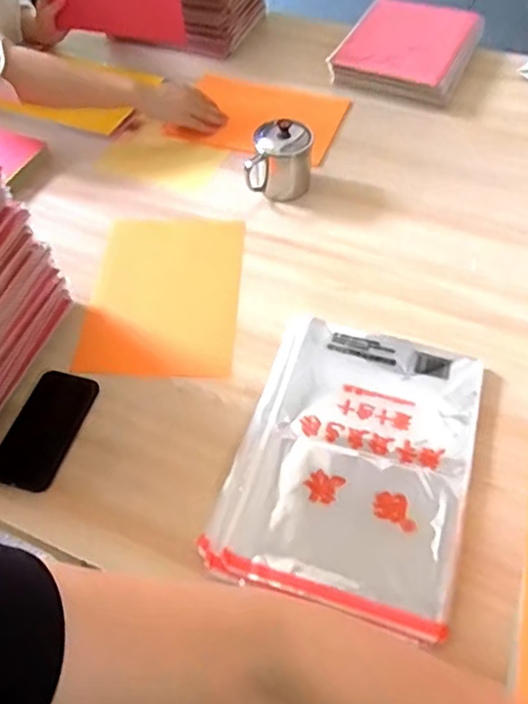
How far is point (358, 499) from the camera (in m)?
0.641
